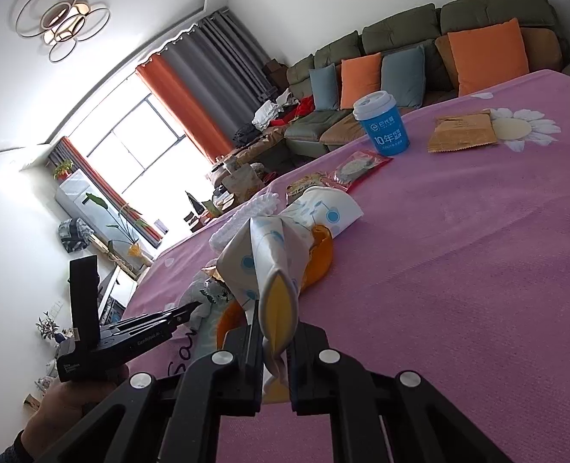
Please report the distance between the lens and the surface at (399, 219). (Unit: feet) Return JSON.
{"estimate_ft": 0.7}

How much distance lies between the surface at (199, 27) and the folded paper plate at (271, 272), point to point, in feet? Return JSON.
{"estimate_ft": 14.0}

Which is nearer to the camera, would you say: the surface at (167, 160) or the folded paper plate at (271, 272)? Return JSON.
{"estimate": "folded paper plate at (271, 272)"}

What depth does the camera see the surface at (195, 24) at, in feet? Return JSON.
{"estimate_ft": 9.2}

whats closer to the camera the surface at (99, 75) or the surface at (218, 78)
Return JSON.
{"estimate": "surface at (99, 75)"}

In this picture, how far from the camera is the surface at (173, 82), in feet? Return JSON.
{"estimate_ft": 9.9}

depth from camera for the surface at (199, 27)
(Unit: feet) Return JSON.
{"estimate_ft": 9.3}

